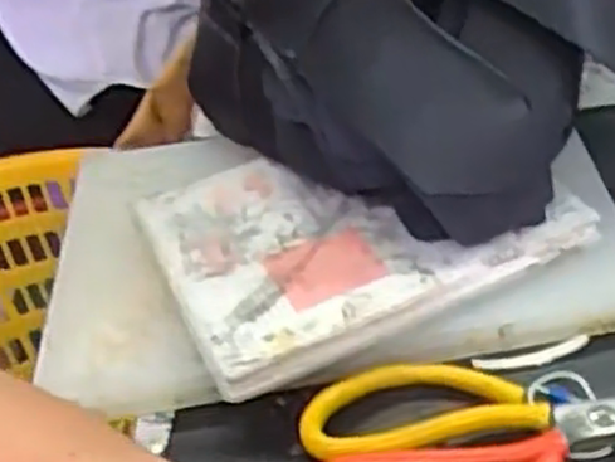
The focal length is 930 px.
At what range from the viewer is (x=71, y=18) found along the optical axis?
1.163m

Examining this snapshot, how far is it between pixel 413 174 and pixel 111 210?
0.178 metres

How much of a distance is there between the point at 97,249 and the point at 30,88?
1.574 metres

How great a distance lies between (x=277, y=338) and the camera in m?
0.429

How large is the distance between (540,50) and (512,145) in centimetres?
5.8

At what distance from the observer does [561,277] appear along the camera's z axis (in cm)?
44.8

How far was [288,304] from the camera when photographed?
1.452 ft

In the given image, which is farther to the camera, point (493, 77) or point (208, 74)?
point (208, 74)

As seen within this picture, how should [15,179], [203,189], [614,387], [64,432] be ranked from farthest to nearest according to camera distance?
[15,179] → [203,189] → [614,387] → [64,432]

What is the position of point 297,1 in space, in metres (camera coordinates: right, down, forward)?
(-0.004, -0.124, 0.513)

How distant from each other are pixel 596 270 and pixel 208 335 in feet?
0.621

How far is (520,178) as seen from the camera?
46.9cm

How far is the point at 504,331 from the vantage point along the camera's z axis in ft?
1.435

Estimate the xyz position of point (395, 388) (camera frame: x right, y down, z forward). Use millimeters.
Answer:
(41, 73, 432)

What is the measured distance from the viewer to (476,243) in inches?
18.32

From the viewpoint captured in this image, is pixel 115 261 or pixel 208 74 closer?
pixel 115 261

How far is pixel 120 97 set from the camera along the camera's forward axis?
117.8 cm

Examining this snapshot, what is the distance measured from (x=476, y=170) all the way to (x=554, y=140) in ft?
0.186

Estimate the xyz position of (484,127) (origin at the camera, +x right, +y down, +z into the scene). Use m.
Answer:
(0.091, -0.054, 0.472)

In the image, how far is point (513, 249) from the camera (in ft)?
1.486

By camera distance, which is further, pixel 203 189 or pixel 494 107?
pixel 203 189

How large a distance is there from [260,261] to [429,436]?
5.20 inches

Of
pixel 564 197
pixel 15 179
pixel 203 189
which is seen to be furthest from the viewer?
pixel 15 179
